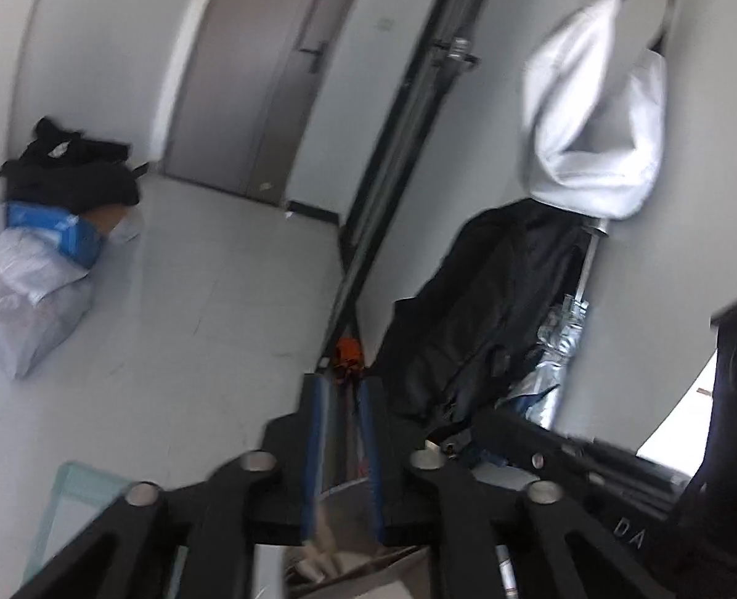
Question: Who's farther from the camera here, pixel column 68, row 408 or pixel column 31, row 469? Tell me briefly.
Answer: Pixel column 68, row 408, by depth.

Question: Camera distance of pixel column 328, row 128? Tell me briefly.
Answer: Around 84.0 inches.

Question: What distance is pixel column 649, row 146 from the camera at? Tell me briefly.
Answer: I'd estimate 12.5 inches.

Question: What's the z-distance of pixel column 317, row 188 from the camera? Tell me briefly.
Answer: Estimated at 91.7 inches.

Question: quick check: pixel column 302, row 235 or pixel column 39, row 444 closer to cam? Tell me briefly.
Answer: Pixel column 39, row 444.

